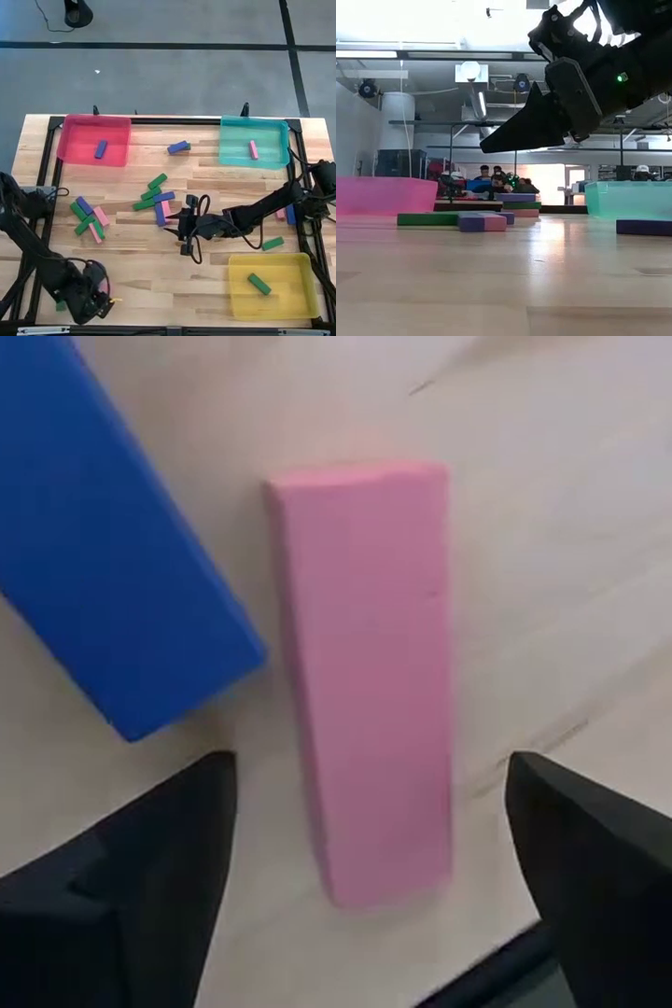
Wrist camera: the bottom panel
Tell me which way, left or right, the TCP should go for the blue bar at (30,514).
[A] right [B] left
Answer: [B]
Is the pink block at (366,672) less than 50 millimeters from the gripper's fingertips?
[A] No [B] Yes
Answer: [B]
